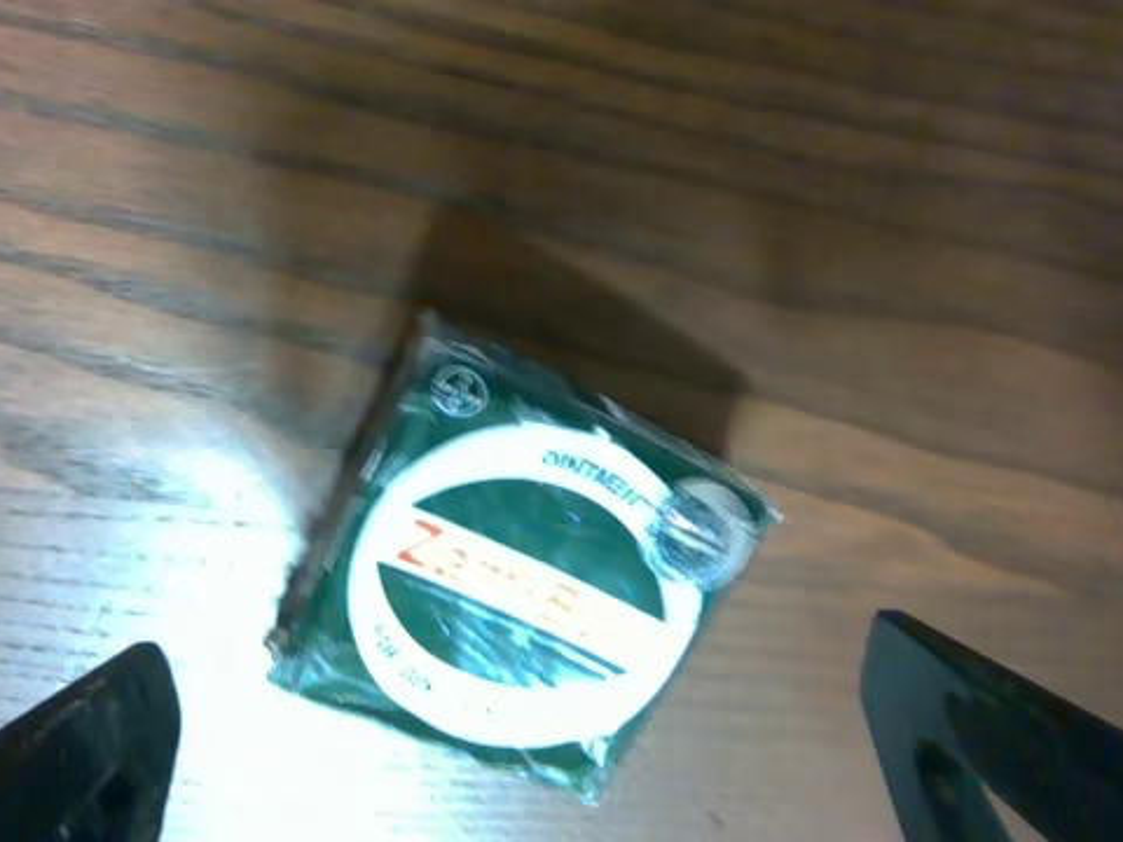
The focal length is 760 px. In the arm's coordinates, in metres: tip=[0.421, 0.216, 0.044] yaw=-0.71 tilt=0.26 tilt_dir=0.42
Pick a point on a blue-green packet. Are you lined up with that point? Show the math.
Blue-green packet: pixel (539, 536)
Going straight down, the gripper lands at: (480, 609)
Error right in the image ≈ 0.009 m
Error up in the image ≈ 0.012 m
Image right, in the arm's axes = (cos(yaw), sin(yaw)) = (cos(-0.71), sin(-0.71)) = (0.758, -0.652)
Image up, in the arm's axes = (-sin(yaw), cos(yaw)) = (0.652, 0.758)
Move = error right × image right + error up × image up = 0.009 × (0.758, -0.652) + 0.012 × (0.652, 0.758) = (0.015, 0.003) m
Goal = tip + move = (0.421, 0.216) + (0.015, 0.003) = (0.436, 0.219) m
Length of the move = √(0.015² + 0.003²) = 0.015 m
Lined up (within 0.02 m)? 0.015 < 0.02, so yes
